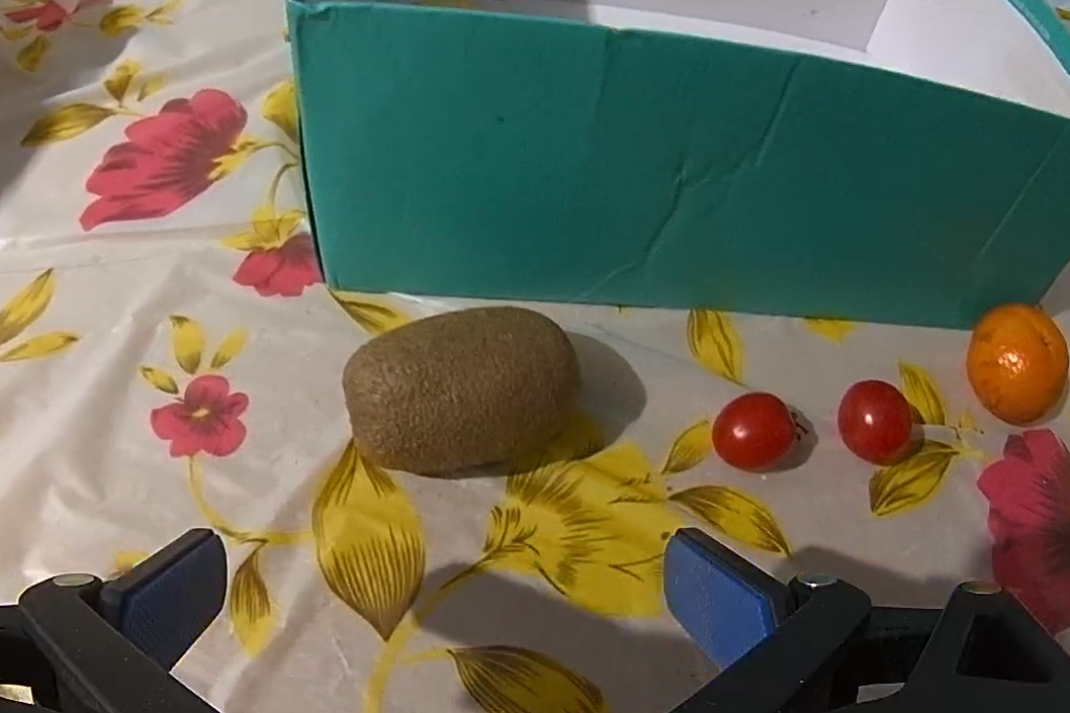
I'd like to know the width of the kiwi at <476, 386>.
44 millimeters
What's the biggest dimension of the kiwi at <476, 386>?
64 millimeters
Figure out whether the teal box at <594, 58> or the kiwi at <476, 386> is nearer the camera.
the teal box
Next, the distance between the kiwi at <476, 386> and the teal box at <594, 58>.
89 millimeters
